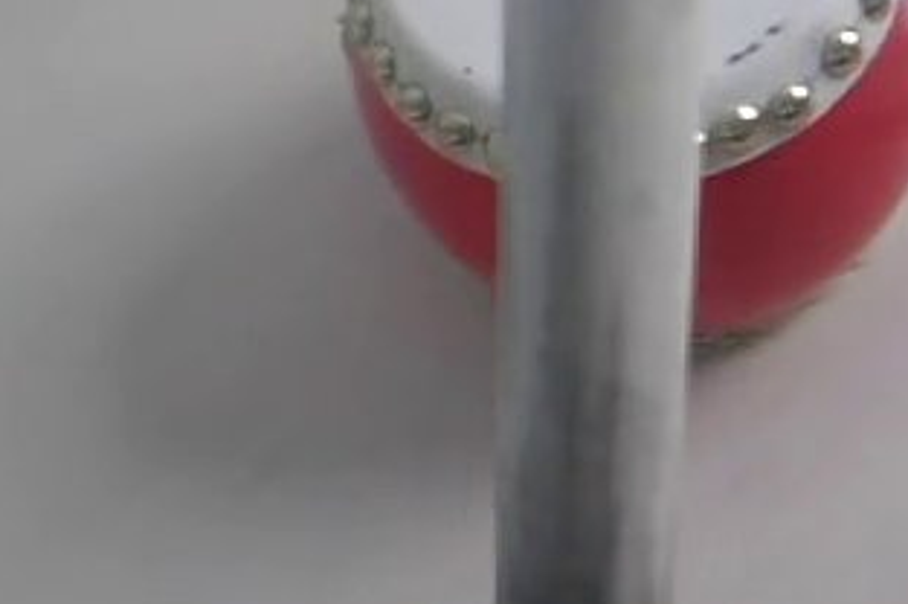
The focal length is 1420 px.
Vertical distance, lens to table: 349 millimetres.
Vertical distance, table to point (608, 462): 257 millimetres.
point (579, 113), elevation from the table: 272 millimetres.
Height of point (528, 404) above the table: 259 millimetres.
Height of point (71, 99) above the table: 0 millimetres.
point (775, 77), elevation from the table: 105 millimetres.
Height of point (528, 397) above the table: 260 millimetres.
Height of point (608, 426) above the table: 259 millimetres.
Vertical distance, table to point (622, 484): 256 millimetres.
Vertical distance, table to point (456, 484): 0 millimetres.
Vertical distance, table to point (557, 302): 264 millimetres.
